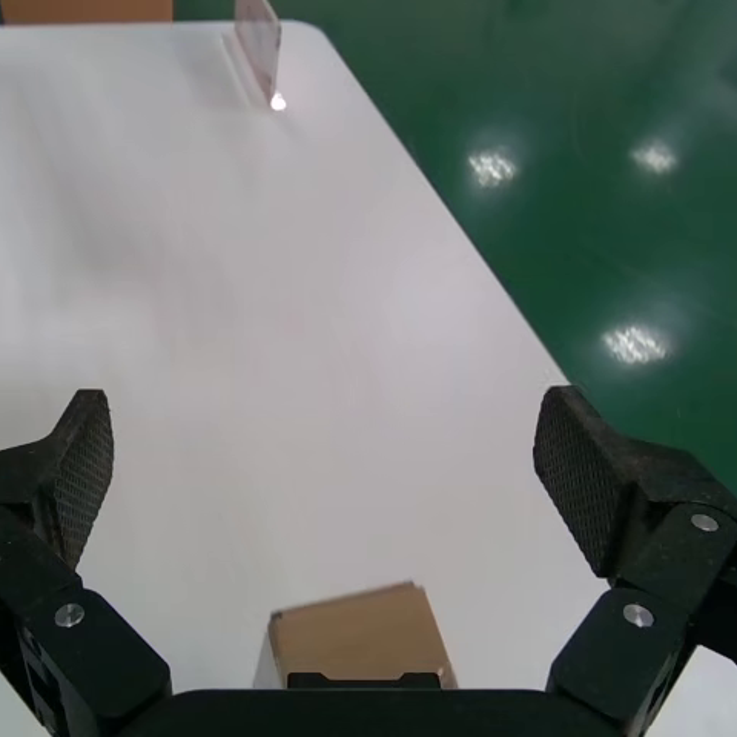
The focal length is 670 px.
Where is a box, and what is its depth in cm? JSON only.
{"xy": [360, 636], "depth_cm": 20.3}
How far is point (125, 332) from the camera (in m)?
0.57
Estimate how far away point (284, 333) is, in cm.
58.0
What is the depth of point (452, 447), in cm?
52.5
